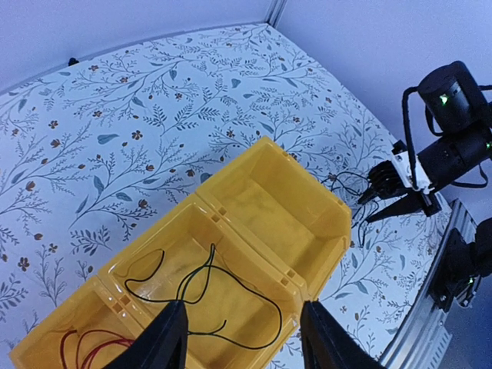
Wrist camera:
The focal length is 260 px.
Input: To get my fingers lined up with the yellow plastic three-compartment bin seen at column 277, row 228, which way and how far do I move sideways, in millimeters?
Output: right by 44
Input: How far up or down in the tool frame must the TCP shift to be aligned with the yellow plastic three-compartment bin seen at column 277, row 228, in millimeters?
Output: down by 117
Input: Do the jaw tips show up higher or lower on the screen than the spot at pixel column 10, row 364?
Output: higher
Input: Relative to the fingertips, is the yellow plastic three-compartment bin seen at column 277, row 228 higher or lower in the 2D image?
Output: higher
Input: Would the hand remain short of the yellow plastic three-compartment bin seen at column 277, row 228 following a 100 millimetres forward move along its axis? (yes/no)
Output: yes
